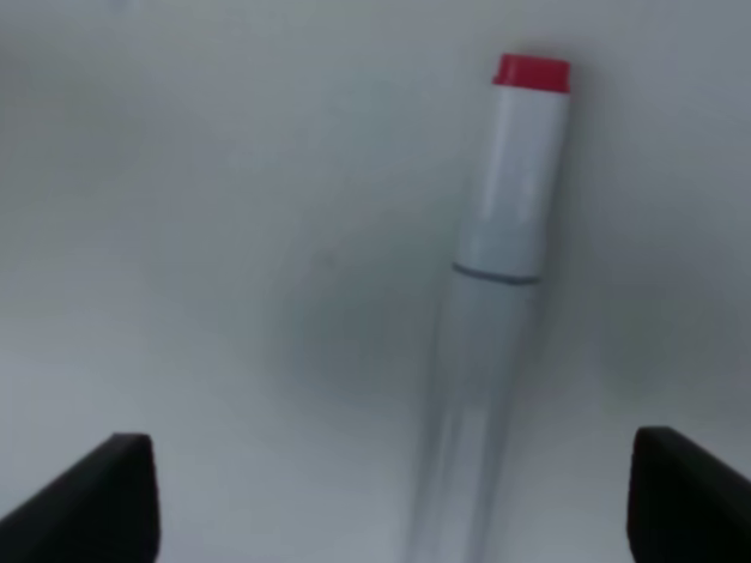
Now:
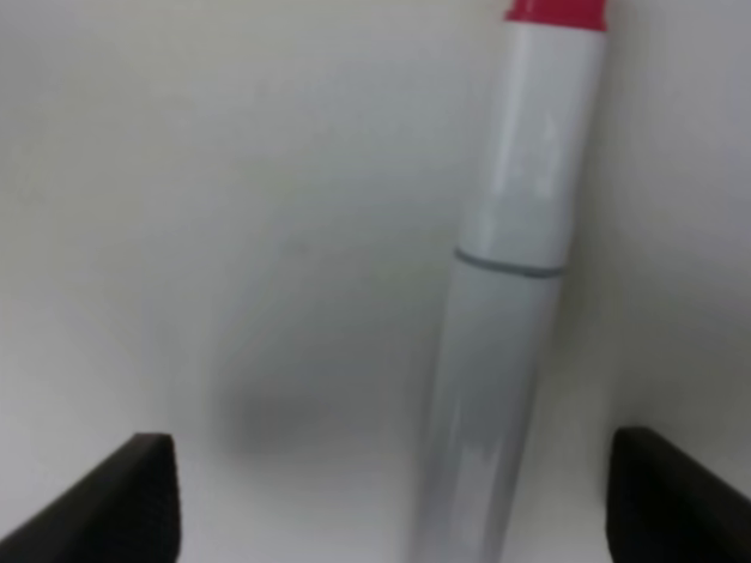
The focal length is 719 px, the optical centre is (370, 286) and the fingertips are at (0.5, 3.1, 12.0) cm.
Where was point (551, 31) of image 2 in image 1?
[527, 94]
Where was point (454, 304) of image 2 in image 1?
[450, 307]
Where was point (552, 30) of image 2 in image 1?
[528, 93]
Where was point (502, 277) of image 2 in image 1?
[488, 284]
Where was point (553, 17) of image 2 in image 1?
[529, 82]
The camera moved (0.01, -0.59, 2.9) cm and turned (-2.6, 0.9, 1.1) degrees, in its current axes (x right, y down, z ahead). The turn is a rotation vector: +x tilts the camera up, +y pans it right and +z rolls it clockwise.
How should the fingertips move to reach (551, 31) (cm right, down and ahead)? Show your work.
In image 1: (527, 94)
Lens distortion: small
Corrected for the turn = (527, 94) rotated by (2.6, -0.9, -1.1) degrees = (513, 56)
Parallax in x = 513 - 551 = -38 px
Pixels from centre = 513 - 370 = 143 px
Depth = (focal length * move right - pixels from centre * move ahead) / parallax = (719 * 0.01 - 143 * 2.9) / (-38) = (7.19 - 414.7) / (-38) = -407.51 / (-38) = 10.7 cm
Right of the camera = (x - centre x) * depth / focal length = (551 - 370) * 10.7 / 719 = 2.7 cm
Down from the camera = (y - centre y) * depth / focal length = (31 - 286) * 10.7 / 719 = -3.8 cm
Offset = (right, down, depth) - fingertips = (2.7, -3.8, 10.7) - (0.5, 3.1, 12.0) = (2.2, -6.9, -1.3) cm
Would closing now pinch that exact spot? no
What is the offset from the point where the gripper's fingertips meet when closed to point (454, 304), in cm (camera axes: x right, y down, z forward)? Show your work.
In image 1: (450, 307)
Lens distortion: small
Corrected for the turn = (450, 307) rotated by (2.6, -0.9, -1.1) degrees = (439, 273)
Parallax in y = 273 - 304 = -31 px
Pixels from centre = 273 - 286 = -13 px
Depth = (focal length * move down - pixels from centre * move ahead) / parallax = (719 * (-0.59) - (-13) * 2.9) / (-31) = (-424.21 - (-37.7)) / (-31) = -386.51 / (-31) = 12.5 cm
Right of the camera = (x - centre x) * depth / focal length = (454 - 370) * 12.5 / 719 = 1.5 cm
Down from the camera = (y - centre y) * depth / focal length = (304 - 286) * 12.5 / 719 = 0.3 cm
Offset = (right, down, depth) - fingertips = (1.5, 0.3, 12.5) - (0.5, 3.1, 12.0) = (1.0, -2.8, 0.5) cm
Would closing now pinch that exact spot? no
